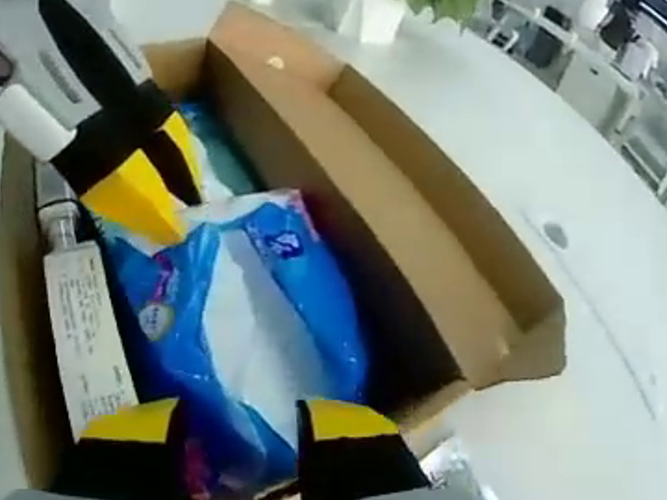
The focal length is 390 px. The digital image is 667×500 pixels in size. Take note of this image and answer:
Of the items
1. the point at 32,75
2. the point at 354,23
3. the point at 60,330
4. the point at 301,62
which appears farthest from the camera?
the point at 354,23

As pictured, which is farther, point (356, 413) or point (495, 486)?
point (495, 486)

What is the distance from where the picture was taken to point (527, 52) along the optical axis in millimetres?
3238

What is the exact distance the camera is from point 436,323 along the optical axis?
155 mm

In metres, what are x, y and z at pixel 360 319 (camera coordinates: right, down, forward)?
(0.012, 0.030, 0.170)

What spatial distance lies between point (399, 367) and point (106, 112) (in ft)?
0.530

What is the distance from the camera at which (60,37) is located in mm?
111

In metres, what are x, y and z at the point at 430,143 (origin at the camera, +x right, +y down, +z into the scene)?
(0.085, -0.087, 0.316)

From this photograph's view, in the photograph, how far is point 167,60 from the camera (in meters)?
0.254

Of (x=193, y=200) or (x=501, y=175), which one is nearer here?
(x=193, y=200)

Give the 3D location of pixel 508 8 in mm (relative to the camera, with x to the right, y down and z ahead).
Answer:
(1729, -2070, 2783)

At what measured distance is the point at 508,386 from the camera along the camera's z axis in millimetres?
255

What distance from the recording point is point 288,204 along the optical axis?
18.9cm

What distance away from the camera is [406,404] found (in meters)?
0.154

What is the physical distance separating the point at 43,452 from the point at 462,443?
8.85 inches

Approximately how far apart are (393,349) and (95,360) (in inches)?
4.89

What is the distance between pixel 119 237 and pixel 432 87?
0.516m

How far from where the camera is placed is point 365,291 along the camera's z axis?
181mm

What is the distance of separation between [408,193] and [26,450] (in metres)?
0.290

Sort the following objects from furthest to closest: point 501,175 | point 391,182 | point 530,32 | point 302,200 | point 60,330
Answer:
point 530,32, point 501,175, point 391,182, point 302,200, point 60,330

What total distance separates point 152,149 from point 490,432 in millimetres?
266

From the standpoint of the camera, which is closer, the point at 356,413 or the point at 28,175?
the point at 356,413

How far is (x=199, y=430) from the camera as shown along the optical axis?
13.0 cm
